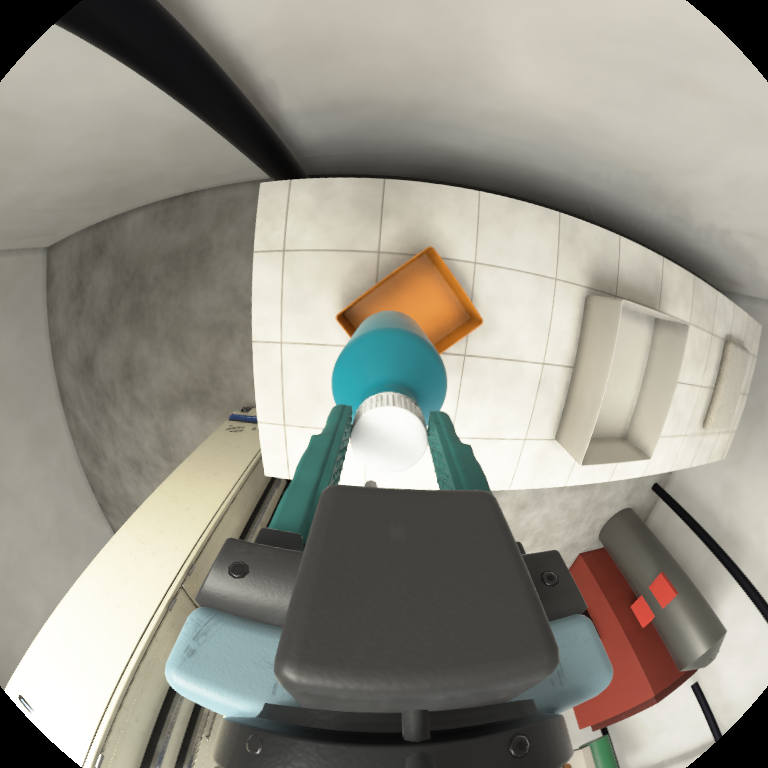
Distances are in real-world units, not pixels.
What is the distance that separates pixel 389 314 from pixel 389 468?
0.688 ft

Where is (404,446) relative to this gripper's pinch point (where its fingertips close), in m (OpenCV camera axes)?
(0.008, 0.014, -0.005)

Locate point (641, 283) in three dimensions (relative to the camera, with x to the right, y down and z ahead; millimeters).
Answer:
(762, -298, 600)

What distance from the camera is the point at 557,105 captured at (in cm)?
34.7

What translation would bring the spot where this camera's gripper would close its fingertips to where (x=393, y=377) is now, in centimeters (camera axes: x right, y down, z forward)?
(0.3, -2.6, 3.5)

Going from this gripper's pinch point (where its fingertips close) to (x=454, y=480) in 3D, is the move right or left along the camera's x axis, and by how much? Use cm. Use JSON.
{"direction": "right", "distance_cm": 2.3}

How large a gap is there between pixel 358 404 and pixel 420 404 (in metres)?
0.044

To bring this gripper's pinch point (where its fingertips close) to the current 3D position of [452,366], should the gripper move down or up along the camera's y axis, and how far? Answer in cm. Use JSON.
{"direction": "up", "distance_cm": 6.3}

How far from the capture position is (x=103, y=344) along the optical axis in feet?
3.905

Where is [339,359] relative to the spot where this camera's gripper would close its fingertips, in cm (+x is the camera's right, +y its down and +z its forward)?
(-3.9, -4.1, 6.7)

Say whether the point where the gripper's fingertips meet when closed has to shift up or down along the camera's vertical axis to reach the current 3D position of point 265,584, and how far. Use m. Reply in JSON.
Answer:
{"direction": "down", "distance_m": 0.018}

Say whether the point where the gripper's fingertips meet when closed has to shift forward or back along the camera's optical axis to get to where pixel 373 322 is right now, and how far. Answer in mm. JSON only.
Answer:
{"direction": "forward", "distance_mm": 116}

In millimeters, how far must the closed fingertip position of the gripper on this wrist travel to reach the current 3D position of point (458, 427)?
610

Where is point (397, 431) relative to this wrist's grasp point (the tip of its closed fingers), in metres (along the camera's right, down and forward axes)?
(0.004, 0.005, -0.008)

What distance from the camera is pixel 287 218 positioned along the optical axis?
58.1 centimetres

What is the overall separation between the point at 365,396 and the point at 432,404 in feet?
0.186

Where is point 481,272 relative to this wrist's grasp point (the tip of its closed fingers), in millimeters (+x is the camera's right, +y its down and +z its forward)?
(220, -277, 451)

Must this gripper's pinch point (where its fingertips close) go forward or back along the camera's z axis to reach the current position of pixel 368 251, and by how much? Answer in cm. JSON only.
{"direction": "forward", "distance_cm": 44.1}

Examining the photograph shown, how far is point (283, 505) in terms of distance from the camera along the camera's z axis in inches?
3.24

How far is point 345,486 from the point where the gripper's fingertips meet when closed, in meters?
0.120
